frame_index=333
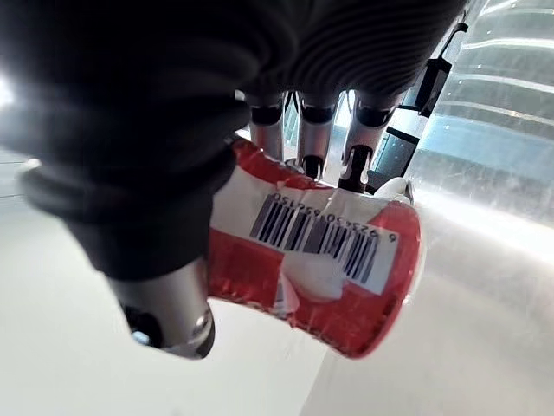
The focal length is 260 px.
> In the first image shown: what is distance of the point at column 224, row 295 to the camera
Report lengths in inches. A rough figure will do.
4
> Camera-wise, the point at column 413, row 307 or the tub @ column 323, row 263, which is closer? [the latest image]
tub @ column 323, row 263
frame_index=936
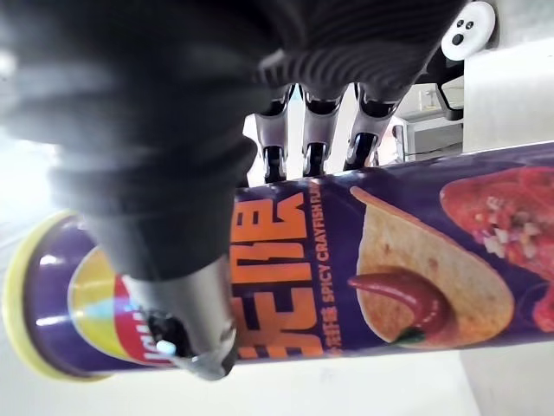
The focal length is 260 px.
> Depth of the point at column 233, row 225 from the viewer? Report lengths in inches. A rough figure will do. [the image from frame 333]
4
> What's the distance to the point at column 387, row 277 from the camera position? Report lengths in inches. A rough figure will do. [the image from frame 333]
3
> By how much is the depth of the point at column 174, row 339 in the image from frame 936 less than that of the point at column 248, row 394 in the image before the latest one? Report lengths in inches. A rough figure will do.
22
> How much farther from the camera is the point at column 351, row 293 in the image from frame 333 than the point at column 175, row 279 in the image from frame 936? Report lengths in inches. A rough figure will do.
1
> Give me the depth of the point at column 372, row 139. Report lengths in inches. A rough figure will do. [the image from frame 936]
5
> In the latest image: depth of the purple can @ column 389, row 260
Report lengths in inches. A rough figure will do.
4
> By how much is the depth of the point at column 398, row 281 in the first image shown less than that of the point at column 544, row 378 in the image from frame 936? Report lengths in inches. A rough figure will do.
8
